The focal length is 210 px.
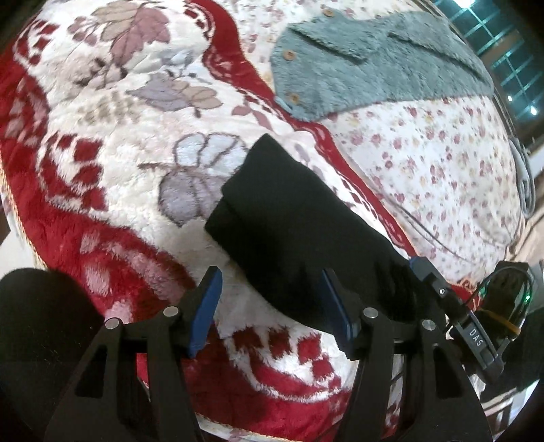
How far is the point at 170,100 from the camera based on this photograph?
203 millimetres

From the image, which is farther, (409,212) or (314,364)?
(409,212)

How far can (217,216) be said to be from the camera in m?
0.153

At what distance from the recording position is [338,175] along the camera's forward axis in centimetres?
34.4

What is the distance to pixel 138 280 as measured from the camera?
11.1 centimetres

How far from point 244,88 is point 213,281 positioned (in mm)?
373

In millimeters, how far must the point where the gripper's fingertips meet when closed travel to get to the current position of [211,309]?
47

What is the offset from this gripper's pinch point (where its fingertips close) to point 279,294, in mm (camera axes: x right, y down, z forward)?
(8, 21, 24)

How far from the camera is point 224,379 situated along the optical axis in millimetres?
120

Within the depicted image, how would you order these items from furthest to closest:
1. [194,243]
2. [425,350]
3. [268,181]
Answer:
[268,181] > [194,243] > [425,350]

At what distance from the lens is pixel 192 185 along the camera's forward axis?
167 mm

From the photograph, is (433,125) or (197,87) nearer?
(197,87)

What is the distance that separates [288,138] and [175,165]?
0.164m

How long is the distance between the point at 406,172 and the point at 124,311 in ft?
1.864

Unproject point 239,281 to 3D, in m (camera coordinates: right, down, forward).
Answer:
(-0.023, 0.045, 0.156)

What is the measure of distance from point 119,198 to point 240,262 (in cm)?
10.6

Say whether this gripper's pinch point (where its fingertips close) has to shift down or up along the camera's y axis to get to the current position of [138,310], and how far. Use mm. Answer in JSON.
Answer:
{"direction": "down", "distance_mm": 21}

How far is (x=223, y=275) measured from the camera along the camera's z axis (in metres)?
0.150

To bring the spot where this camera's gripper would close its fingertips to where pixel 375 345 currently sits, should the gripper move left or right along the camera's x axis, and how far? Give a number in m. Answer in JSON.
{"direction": "right", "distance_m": 0.037}

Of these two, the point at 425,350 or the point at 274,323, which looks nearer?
the point at 425,350

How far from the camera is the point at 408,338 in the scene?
6.1 cm

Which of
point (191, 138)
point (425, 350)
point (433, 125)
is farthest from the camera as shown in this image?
point (433, 125)

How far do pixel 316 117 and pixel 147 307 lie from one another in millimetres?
446

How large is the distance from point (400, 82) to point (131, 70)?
0.550 m

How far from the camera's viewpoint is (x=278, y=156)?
17.9 centimetres

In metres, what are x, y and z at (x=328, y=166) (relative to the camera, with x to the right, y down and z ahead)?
(0.101, -0.096, 0.337)

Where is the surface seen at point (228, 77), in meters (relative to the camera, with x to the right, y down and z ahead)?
(-0.082, -0.292, 0.342)
